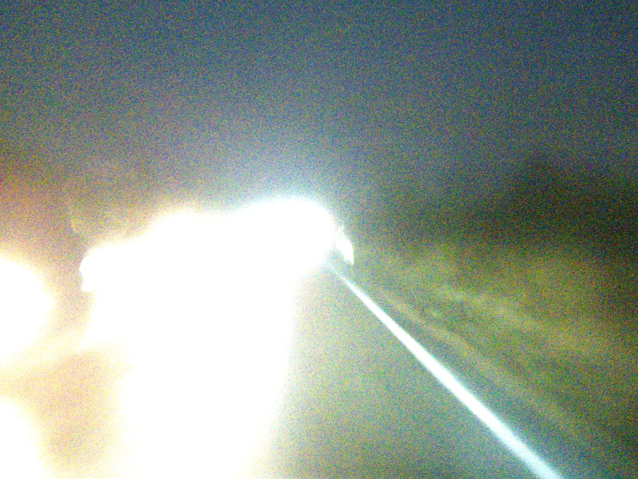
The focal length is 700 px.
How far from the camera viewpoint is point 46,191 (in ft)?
84.6

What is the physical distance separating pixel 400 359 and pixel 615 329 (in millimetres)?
4441

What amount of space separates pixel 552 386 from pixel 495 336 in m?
3.36

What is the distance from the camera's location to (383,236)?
132ft

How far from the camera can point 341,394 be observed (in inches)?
259

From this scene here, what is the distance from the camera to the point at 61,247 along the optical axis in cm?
974

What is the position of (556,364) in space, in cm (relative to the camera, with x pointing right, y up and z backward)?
(297, -149, -876)

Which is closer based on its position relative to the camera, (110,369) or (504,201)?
(110,369)

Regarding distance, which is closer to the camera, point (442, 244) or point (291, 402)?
point (291, 402)

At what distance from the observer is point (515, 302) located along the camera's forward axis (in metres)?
15.8

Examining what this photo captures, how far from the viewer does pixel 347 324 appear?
1128 cm

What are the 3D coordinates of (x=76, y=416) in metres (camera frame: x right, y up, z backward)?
(-2.00, -1.39, -5.76)

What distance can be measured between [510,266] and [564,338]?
6173mm

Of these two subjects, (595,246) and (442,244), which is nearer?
(595,246)

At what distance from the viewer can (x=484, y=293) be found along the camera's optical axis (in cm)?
1776

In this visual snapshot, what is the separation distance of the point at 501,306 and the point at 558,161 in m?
3.31

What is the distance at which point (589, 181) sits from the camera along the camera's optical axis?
13269mm

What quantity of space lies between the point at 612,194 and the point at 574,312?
2.24 metres

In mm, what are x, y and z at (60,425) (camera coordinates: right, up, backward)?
(-2048, -1401, -5515)

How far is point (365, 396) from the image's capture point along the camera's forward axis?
657cm

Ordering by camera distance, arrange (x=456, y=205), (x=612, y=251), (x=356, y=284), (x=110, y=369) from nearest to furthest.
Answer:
(x=110, y=369) → (x=612, y=251) → (x=356, y=284) → (x=456, y=205)

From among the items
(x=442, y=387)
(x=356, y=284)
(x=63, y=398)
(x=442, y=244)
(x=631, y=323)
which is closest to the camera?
(x=63, y=398)

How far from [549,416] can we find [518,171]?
11049 mm
